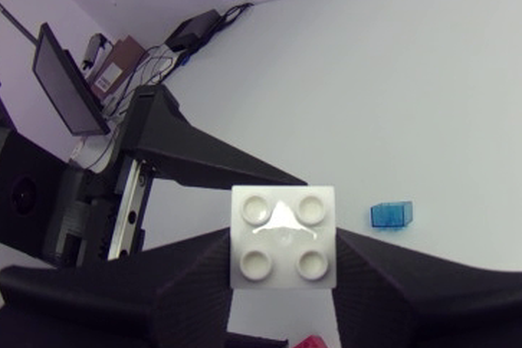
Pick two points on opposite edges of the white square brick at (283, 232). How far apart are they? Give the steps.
Real size ≈ 3.1 cm
Edges: (283, 187), (283, 288)
Size in the image = 288 - 187 = 101 px
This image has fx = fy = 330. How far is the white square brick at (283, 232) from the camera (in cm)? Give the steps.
Distance from the camera = focal length * real size / size in the image = 330 * 3.1 / 101 = 10.1 cm
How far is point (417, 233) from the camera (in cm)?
27.8
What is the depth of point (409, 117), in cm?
36.1
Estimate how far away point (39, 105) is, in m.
2.021
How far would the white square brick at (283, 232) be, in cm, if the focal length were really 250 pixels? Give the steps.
Distance from the camera = focal length * real size / size in the image = 250 * 3.1 / 101 = 7.7 cm
